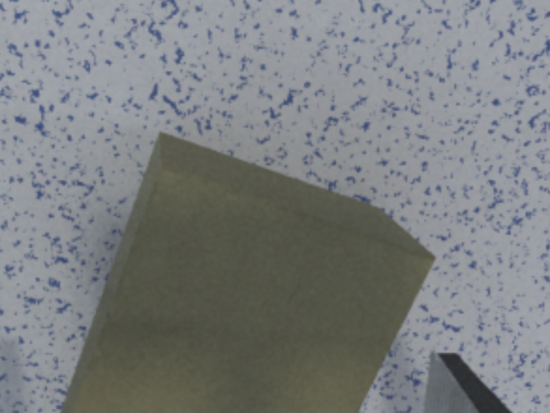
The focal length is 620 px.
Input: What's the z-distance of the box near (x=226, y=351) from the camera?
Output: 12.6 centimetres
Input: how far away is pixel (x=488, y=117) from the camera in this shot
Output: 15.8 centimetres
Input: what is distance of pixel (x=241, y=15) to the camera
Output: 13.9 centimetres
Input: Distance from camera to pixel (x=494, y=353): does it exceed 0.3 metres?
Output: no
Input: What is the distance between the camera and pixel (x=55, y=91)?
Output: 13.6 centimetres
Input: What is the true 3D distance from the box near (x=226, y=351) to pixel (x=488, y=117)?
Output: 8.6 centimetres
